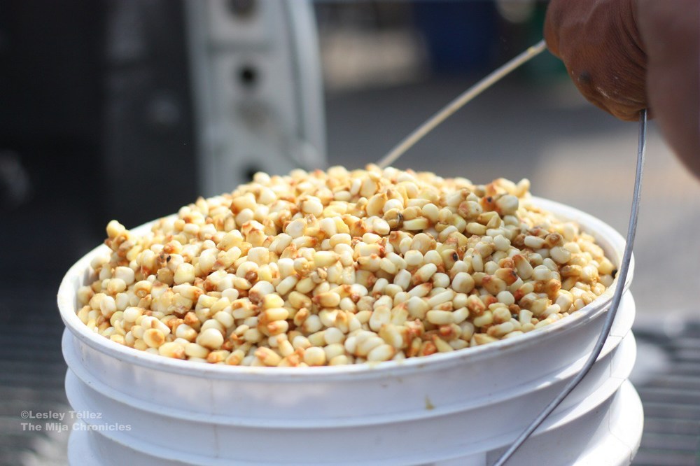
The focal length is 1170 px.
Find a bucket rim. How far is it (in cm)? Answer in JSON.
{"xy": [367, 368], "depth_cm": 55.0}
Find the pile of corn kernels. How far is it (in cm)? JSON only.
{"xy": [342, 270], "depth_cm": 62.0}
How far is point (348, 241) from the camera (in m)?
0.640
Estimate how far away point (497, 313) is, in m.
0.598
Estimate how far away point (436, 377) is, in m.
0.556
